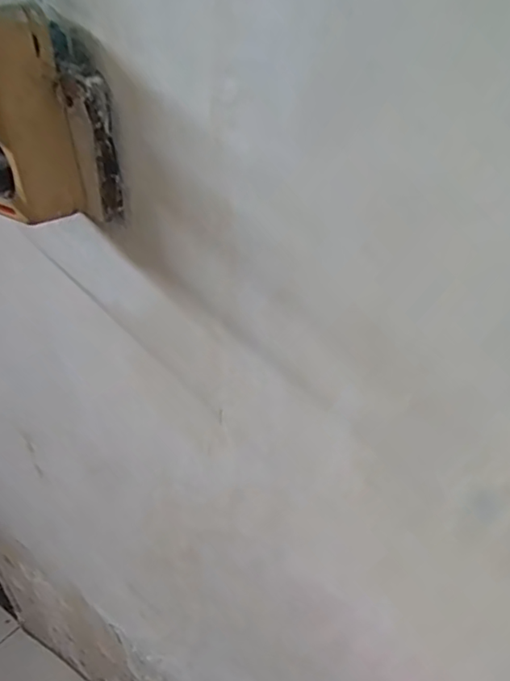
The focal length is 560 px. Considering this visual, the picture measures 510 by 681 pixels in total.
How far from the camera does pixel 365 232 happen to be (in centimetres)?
28.7

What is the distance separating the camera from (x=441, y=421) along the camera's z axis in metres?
0.31

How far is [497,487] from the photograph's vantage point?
0.989 ft

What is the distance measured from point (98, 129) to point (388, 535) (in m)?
0.33

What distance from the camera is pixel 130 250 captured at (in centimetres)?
42.7

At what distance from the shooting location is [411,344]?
0.29 meters

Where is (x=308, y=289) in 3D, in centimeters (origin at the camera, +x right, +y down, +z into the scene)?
(3.3, -2.7, 33.4)

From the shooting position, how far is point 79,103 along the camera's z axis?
0.38m

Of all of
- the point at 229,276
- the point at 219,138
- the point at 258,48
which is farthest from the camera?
the point at 229,276

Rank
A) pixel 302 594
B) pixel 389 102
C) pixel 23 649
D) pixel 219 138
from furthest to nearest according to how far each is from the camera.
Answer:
pixel 23 649 → pixel 302 594 → pixel 219 138 → pixel 389 102

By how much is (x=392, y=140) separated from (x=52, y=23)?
9.25 inches

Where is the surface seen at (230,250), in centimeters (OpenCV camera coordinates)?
(-1.3, -5.2, 36.5)

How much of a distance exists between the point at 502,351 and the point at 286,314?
13.6cm

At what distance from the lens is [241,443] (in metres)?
0.45

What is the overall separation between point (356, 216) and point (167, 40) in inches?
5.59

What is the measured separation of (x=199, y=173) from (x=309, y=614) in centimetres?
40.6

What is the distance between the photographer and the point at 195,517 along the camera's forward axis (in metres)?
0.55

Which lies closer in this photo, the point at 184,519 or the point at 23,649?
the point at 184,519

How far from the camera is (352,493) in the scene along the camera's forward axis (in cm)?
38.7

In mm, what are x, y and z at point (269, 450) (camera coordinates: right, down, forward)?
(12, 87, 429)

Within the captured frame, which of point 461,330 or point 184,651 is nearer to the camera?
point 461,330

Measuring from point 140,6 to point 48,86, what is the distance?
7.6 cm

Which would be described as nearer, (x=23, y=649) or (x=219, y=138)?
(x=219, y=138)
